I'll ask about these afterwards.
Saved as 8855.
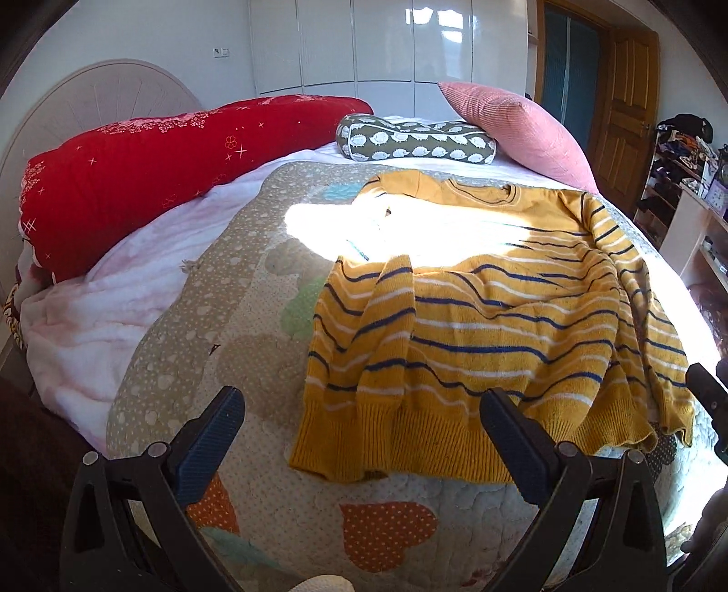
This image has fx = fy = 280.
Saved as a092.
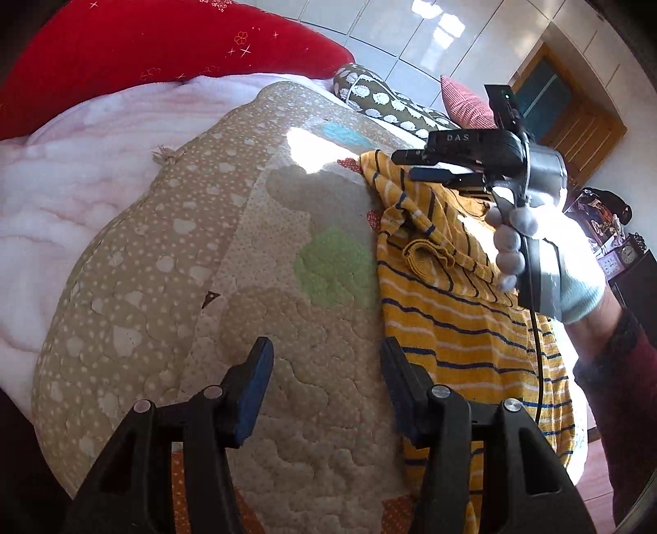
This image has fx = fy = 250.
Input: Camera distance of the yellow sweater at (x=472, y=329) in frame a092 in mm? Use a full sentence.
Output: From where the picture was taken, the yellow sweater at (x=472, y=329) in frame a092 is about 223 mm away.
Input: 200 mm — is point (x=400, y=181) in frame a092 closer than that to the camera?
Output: Nope.
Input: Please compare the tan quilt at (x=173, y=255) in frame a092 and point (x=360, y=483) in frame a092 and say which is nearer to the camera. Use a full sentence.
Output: Of the tan quilt at (x=173, y=255) in frame a092 and point (x=360, y=483) in frame a092, nearest the camera position is point (x=360, y=483) in frame a092.
